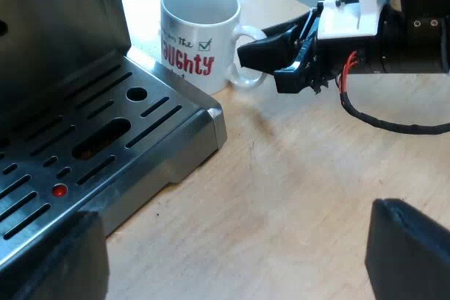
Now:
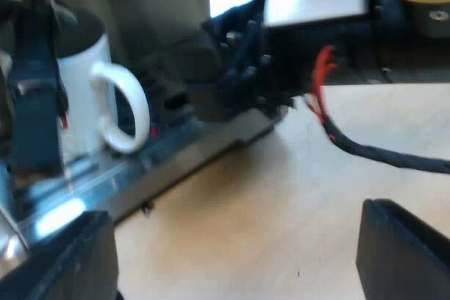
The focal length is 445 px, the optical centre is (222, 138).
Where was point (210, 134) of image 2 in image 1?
[133, 186]
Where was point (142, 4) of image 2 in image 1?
[32, 27]
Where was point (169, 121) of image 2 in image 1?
[80, 176]
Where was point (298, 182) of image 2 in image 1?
[243, 224]
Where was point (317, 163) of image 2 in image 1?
[263, 196]
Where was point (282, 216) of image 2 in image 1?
[226, 272]
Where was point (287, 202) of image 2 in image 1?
[231, 252]
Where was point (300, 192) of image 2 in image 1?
[245, 237]
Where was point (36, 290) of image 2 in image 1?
on the gripper
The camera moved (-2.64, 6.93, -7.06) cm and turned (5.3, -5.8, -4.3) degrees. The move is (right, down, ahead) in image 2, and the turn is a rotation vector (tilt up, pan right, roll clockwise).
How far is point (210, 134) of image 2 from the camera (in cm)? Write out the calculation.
Same point in image 1: (133, 186)
Lens distortion: small
Corrected for the turn = (133, 186) rotated by (-5.3, 5.8, 4.3) degrees = (173, 222)
Parallax in y = 222 − 134 = 88 px
Pixels from centre = 222 − 138 = 84 px
Depth = (focal length × move down − pixels from centre × move ahead) / parallax = (445 × 6.93 − 84 × (-7.06)) / 88 = (3083.85 − (-593.04)) / 88 = 3676.89 / 88 = 41.8 cm
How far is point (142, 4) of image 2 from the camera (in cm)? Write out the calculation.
Same point in image 1: (32, 27)
Lens distortion: small
Corrected for the turn = (32, 27) rotated by (-5.3, 5.8, 4.3) degrees = (93, 62)
Parallax in y = 62 − 4 = 58 px
Pixels from centre = 62 − 138 = -76 px
Depth = (focal length × move down − pixels from centre × move ahead) / parallax = (445 × 6.93 − (-76) × (-7.06)) / 58 = (3083.85 − 536.56) / 58 = 2547.29 / 58 = 43.9 cm
